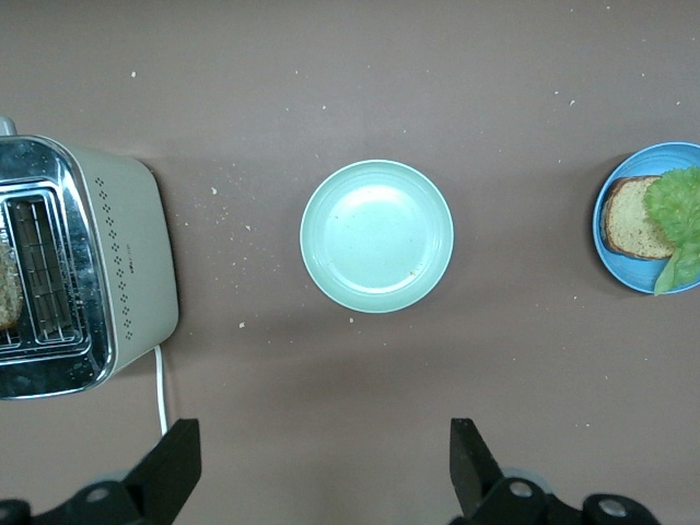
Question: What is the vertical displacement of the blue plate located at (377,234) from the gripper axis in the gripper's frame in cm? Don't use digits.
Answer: Up: seven centimetres

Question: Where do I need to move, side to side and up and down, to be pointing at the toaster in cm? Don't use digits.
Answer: Left: twenty-four centimetres, up: seven centimetres

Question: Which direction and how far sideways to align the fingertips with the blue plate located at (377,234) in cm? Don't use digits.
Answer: Right: four centimetres

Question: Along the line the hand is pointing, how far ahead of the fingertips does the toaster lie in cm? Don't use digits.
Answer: Twenty-three centimetres

